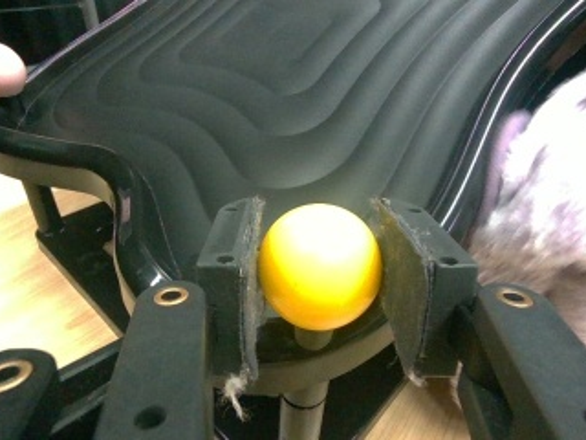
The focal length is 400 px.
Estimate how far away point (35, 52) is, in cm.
166.4
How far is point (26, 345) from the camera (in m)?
0.231
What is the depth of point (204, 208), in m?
0.166
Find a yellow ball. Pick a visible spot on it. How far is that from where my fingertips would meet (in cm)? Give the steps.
Where the fingertips would meet: at (316, 246), depth ≈ 11.4 cm
Yellow ball: at (317, 259), depth ≈ 7.9 cm
Forward = object depth - fingertip depth = 7.9 - 11.4 = -3.5 cm
Right of the fingertips ≈ -0.3 cm
Down from the fingertips ≈ 0.0 cm
Distance = √(forward² + right² + down²) = √((-3.5)² + (-0.3)² + 0.0²) = 3.5 cm
